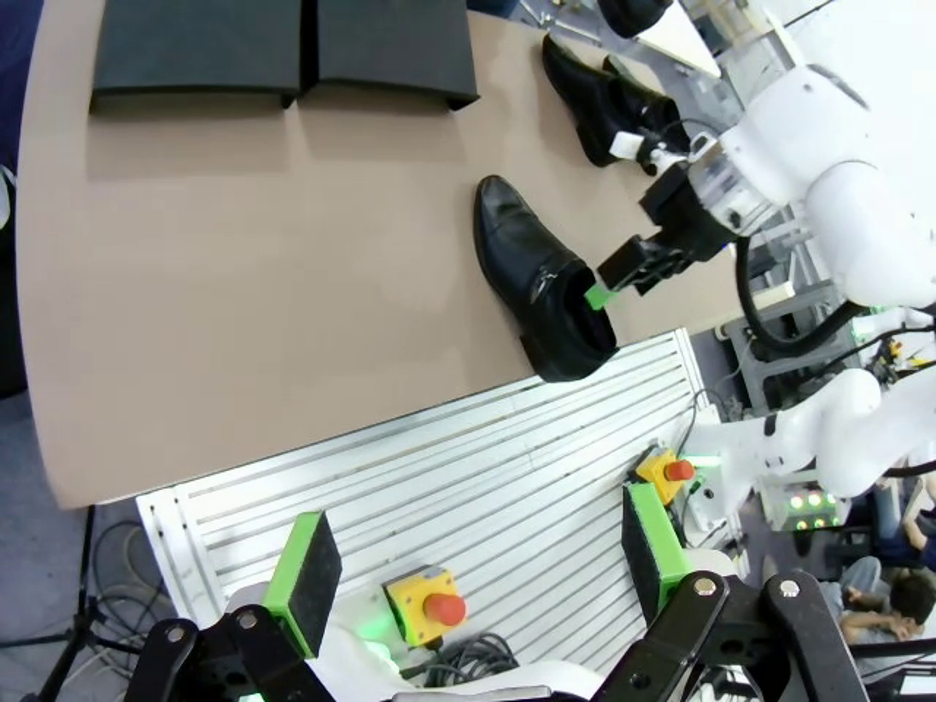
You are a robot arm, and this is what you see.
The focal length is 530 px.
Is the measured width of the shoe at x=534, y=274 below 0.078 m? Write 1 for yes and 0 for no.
0
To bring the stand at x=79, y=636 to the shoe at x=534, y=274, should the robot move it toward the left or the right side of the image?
right
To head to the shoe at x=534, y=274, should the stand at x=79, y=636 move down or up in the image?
up
